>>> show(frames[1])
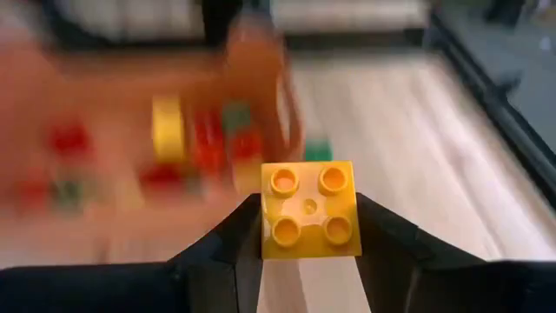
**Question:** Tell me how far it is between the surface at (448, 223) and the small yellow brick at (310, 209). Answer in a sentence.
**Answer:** Measured point to point, the surface at (448, 223) and the small yellow brick at (310, 209) are 285 mm apart.

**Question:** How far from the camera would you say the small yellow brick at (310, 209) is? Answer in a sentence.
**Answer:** From the lens, the small yellow brick at (310, 209) is about 92 mm away.

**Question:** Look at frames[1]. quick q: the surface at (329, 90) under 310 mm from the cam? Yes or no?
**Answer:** no

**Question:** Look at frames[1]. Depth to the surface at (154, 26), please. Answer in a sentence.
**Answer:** The range from the camera to the surface at (154, 26) is 420 mm.

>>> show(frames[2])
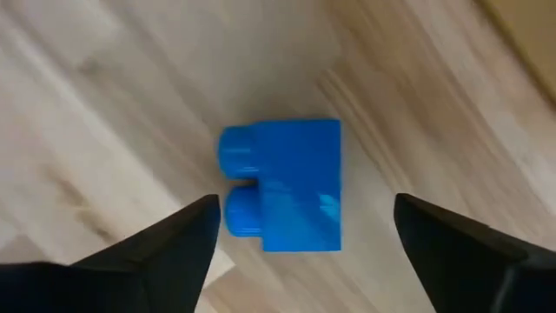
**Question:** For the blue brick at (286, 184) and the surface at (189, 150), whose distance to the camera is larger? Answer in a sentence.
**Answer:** Between the blue brick at (286, 184) and the surface at (189, 150), the object deeper in the scene is the surface at (189, 150).

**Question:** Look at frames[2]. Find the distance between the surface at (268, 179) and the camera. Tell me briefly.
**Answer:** The depth of the surface at (268, 179) is 132 mm.

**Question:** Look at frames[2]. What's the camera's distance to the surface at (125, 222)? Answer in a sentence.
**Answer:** The z-distance from the camera to the surface at (125, 222) is 172 mm.

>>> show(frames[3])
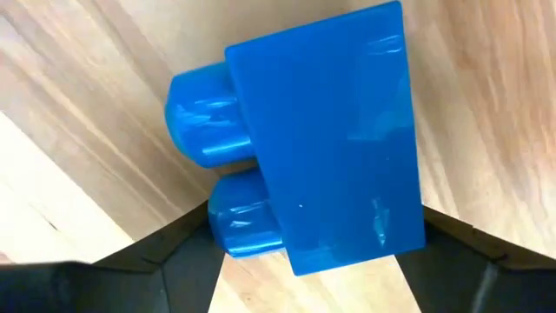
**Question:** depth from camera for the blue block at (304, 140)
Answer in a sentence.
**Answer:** Looking through the camera, the blue block at (304, 140) is about 66 mm away.

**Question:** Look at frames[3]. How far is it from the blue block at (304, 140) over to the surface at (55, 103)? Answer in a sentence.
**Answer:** As the crow flies, the blue block at (304, 140) to the surface at (55, 103) is 76 mm.

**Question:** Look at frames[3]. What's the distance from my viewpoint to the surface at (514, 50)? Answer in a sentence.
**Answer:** The camera sees the surface at (514, 50) at a depth of 88 mm.

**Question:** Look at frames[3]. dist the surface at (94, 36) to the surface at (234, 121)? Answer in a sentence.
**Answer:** From the surface at (94, 36) to the surface at (234, 121) it is 49 mm.

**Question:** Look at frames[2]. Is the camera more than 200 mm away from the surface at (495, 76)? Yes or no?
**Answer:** no

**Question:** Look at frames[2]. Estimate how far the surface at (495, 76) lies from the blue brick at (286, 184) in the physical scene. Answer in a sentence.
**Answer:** In the real scene, the blue brick at (286, 184) and the surface at (495, 76) are separated by 125 mm, point to point.

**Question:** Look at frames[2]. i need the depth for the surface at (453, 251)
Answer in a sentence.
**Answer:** Looking through the camera, the surface at (453, 251) is about 75 mm away.

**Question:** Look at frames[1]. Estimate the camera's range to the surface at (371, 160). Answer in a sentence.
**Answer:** Seen from the camera, the surface at (371, 160) lies at a depth of 343 mm.

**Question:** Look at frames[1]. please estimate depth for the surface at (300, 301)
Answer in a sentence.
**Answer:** The distance between the lens and the surface at (300, 301) is 253 mm.

